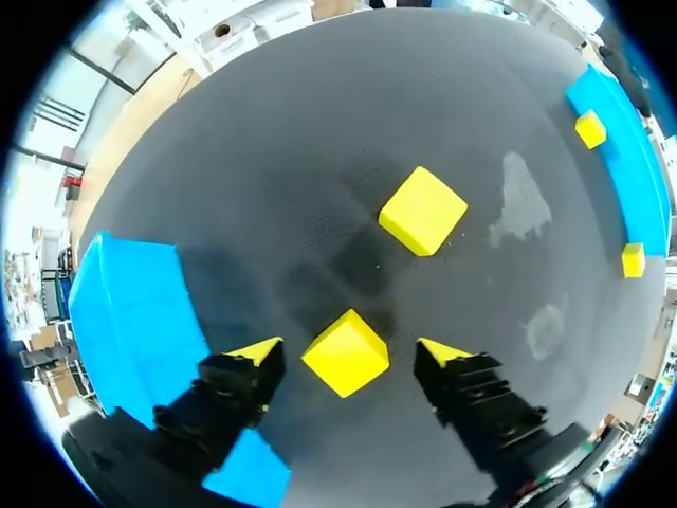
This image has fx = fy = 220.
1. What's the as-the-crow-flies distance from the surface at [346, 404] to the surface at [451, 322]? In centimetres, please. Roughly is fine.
9
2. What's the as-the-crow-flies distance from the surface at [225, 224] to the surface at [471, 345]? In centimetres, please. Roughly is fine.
18
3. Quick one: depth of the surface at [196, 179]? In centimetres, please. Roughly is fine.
14
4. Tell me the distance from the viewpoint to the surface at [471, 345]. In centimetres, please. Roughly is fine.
12
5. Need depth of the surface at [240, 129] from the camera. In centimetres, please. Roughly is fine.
13
